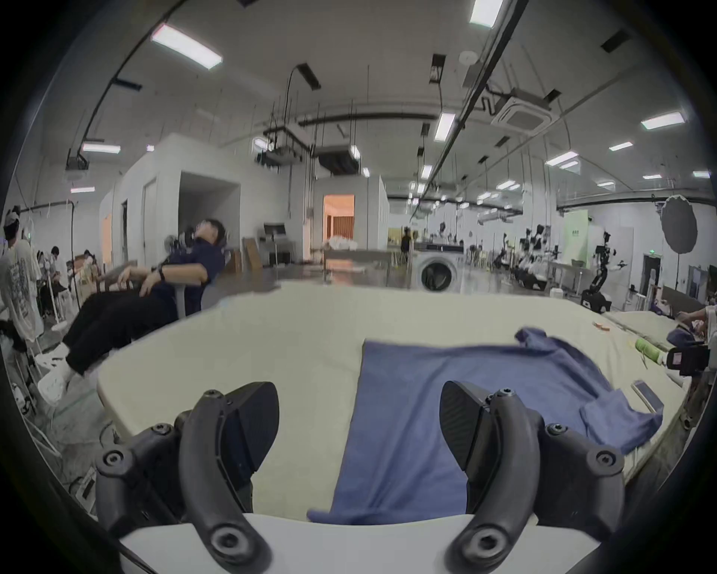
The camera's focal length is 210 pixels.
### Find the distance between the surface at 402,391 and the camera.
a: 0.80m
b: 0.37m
b

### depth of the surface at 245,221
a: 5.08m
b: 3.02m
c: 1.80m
a

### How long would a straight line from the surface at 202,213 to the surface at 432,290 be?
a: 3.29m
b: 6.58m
b

